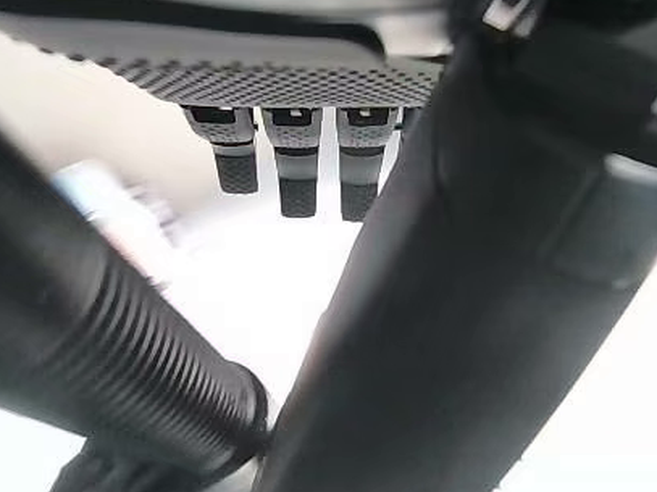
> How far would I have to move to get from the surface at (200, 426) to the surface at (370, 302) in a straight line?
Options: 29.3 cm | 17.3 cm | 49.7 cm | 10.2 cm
10.2 cm
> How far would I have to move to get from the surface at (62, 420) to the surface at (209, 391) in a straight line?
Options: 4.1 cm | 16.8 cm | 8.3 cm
4.1 cm
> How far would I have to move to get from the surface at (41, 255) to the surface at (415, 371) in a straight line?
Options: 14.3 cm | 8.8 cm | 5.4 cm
8.8 cm
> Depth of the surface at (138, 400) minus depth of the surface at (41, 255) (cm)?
2.1 cm.
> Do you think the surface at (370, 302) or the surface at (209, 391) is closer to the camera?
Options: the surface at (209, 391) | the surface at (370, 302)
the surface at (370, 302)
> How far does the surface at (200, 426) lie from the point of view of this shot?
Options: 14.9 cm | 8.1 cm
14.9 cm
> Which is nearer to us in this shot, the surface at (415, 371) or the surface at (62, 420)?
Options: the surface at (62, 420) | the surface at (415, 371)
the surface at (415, 371)
